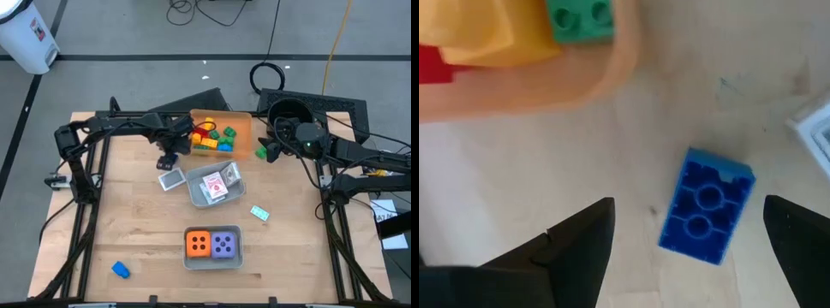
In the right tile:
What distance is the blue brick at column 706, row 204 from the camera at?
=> Depth: 12.9 cm.
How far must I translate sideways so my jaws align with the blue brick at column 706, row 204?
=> 1.0 cm to the right, roughly.
